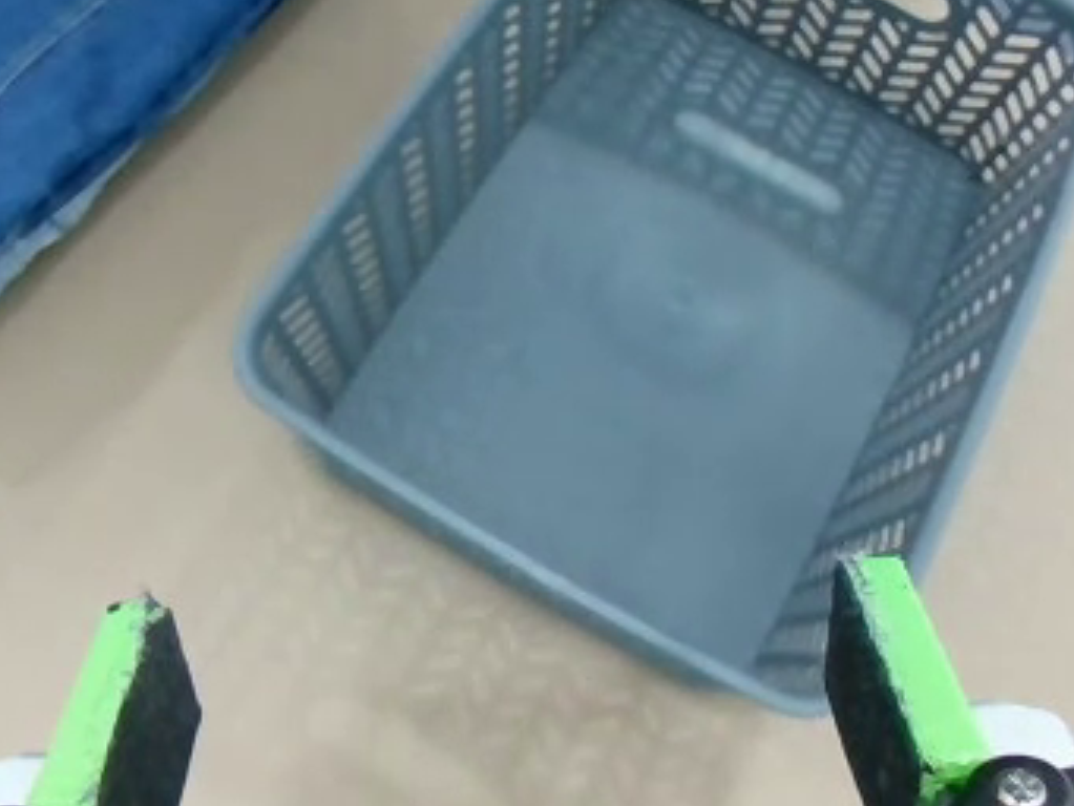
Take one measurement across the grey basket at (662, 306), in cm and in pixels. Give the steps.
True span ≈ 22.2 cm
Opposite edges: (431, 74), (993, 405)
Span in the image = √((993 - 431)² + (405 - 74)²) = 652 px
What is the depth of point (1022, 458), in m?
0.487
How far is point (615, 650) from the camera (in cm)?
44.5
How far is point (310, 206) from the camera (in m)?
0.501
